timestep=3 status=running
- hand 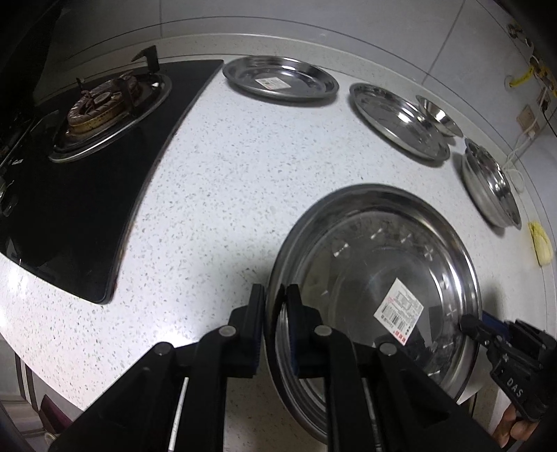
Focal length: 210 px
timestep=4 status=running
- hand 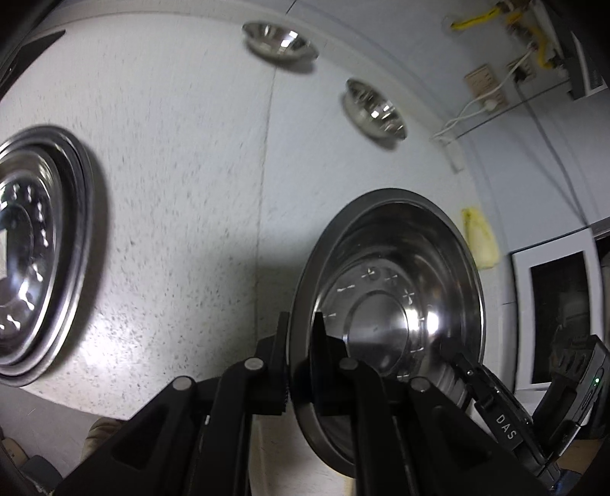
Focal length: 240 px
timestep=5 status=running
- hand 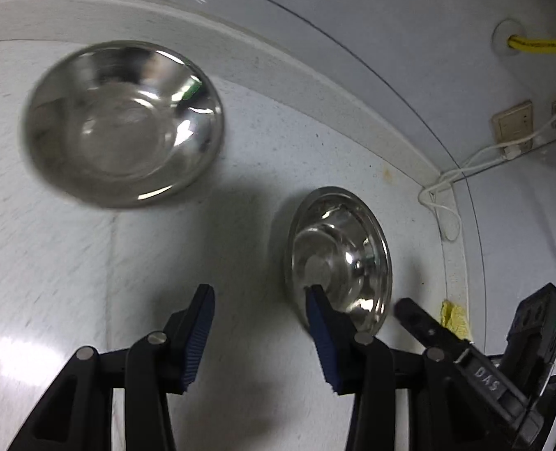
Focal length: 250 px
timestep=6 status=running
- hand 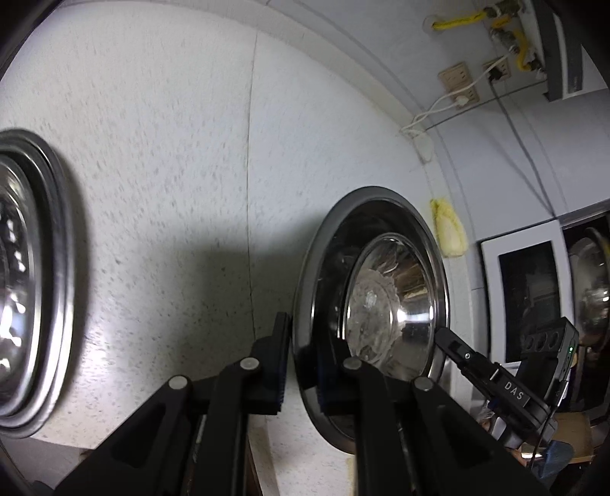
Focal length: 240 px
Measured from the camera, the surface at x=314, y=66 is 33.5 centimeters away.
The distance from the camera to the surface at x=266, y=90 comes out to 23.6 centimeters.
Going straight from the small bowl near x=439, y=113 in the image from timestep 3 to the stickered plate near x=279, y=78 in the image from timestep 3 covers 35.0 centimeters.
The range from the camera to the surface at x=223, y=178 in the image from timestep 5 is 17.6 centimeters.
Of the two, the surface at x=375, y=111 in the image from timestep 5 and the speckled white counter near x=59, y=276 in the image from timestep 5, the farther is the surface at x=375, y=111 in the image from timestep 5.
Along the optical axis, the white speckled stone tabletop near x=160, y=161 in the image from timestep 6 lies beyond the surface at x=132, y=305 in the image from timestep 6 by 2.9 centimeters.
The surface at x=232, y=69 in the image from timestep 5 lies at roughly 20.8 centimeters from the camera.
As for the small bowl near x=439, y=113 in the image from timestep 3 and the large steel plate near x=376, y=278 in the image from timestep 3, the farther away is the small bowl.
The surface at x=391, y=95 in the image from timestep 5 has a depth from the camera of 25.7 centimeters.
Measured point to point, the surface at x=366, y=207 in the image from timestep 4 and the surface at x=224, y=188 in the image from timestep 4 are 11.6 centimeters apart.
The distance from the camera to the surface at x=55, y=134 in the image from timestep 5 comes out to 10.2 centimeters.
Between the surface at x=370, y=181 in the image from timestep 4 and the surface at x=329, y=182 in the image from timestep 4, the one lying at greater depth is the surface at x=370, y=181 in the image from timestep 4.
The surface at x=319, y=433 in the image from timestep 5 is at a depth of 16.8 centimeters.
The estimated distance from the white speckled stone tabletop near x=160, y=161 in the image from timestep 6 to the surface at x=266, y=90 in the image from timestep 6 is 17.2 centimeters.
